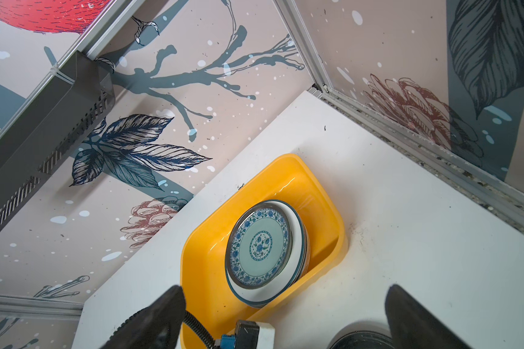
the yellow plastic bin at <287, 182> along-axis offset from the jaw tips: 371 mm
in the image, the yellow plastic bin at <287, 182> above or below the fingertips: above
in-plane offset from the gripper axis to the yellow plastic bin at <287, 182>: right: 3 mm and down: 135 mm
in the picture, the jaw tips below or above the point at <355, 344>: above
